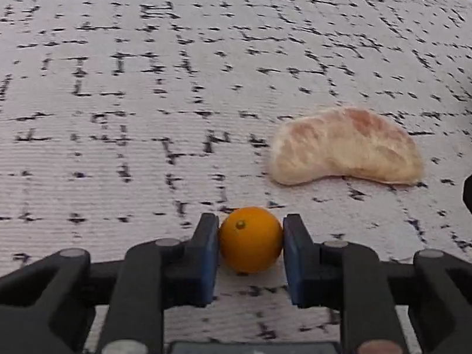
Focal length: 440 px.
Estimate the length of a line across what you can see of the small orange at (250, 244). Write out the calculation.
True size ≈ 2.4 cm
Edges: (250, 207), (250, 274)
Size in pixels = 274 − 207 = 67 px
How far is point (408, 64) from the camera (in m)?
0.335
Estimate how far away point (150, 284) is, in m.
0.082
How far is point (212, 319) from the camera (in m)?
0.146
